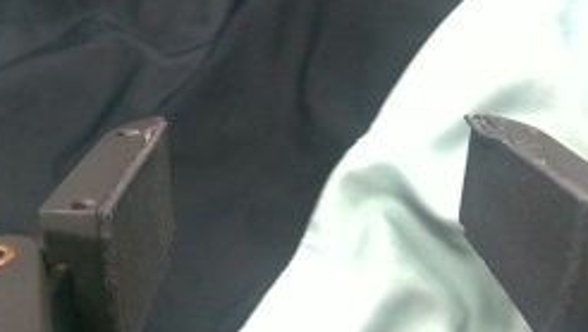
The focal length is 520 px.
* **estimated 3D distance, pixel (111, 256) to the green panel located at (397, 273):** 8 cm
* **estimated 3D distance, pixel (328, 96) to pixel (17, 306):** 11 cm
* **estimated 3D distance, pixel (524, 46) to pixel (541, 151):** 6 cm
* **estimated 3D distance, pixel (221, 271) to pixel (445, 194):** 6 cm
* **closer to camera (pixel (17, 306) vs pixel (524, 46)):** pixel (17, 306)
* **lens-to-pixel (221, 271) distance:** 14 cm
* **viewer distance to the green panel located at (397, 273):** 13 cm
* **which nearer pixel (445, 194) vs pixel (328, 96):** pixel (445, 194)
